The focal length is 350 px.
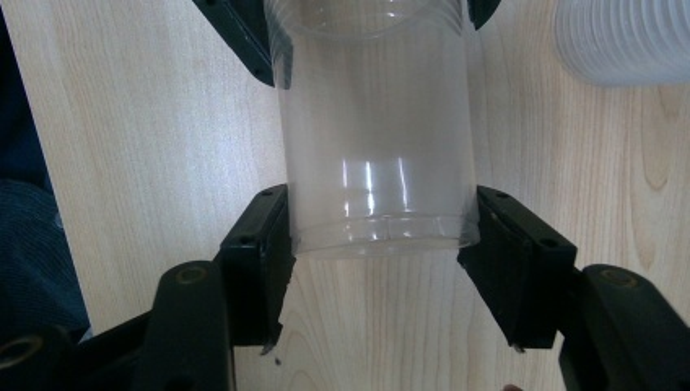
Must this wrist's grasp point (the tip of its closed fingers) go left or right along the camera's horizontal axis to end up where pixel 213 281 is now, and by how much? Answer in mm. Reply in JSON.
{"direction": "left", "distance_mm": 33}

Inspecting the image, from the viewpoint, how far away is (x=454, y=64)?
0.283 feet

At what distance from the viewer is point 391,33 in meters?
0.08

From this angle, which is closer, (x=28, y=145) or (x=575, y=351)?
(x=575, y=351)

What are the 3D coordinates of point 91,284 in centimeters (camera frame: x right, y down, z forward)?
(-15.4, 5.4, 21.5)

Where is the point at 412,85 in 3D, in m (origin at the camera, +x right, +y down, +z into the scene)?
(0.016, -0.025, 0.080)

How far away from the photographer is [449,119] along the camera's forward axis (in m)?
0.08

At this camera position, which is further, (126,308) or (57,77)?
(126,308)

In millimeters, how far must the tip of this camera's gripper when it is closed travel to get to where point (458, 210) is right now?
35

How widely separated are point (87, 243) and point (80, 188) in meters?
0.03

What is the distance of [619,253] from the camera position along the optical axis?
0.22m

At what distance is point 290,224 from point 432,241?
0.116ft

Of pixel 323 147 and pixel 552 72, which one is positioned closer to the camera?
pixel 323 147

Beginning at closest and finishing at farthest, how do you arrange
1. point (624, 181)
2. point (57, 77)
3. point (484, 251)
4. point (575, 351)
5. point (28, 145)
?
point (575, 351)
point (484, 251)
point (57, 77)
point (624, 181)
point (28, 145)

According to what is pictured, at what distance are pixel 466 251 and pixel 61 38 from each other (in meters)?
0.22

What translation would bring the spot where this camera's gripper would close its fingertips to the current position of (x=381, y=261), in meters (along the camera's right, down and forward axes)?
(0.014, 0.031, 0.103)

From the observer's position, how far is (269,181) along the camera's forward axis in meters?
0.20

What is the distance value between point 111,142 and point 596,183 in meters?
0.28

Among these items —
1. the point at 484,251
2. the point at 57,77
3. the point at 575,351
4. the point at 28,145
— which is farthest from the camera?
the point at 28,145

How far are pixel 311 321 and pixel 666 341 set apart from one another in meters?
0.19

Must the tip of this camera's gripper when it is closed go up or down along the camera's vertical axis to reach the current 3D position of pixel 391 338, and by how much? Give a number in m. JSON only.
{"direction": "down", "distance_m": 0.084}

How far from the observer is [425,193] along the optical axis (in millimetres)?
79

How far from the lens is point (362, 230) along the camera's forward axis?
0.255ft

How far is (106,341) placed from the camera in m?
0.06

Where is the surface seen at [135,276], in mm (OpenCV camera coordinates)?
(-127, 49, 214)

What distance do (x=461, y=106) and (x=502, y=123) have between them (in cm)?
12.4

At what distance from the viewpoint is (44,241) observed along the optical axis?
257 mm
